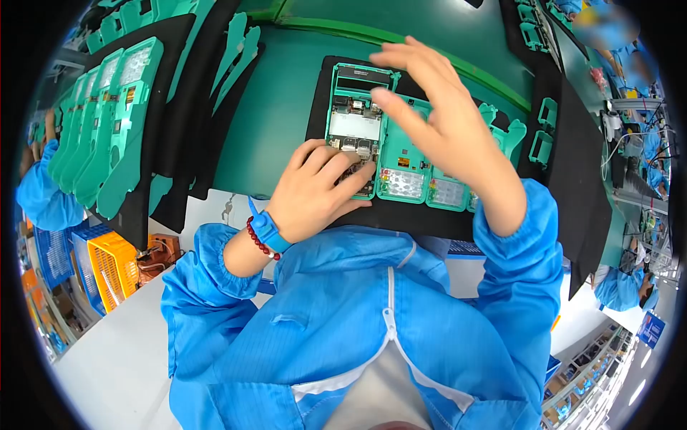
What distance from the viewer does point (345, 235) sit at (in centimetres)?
37.8

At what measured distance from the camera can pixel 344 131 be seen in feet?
0.91

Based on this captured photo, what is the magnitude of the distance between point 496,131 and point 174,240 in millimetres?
1400

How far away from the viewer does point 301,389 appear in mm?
139

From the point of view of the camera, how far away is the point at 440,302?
0.738ft

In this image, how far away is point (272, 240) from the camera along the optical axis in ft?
0.83

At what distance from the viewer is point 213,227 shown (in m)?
0.27

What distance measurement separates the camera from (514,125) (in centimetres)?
27.2

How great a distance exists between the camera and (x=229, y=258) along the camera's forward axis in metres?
0.25

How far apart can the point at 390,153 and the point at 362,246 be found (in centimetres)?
16.0

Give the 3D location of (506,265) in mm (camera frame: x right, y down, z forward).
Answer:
(179, 57, 206)

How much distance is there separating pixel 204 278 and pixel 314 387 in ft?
0.63

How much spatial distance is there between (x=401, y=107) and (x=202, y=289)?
31.2 cm

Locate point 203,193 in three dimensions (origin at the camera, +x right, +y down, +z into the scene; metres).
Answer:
(-0.225, -0.034, 0.276)

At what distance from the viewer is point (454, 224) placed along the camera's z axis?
332 millimetres

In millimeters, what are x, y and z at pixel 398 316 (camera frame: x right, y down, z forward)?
(48, 105, 210)
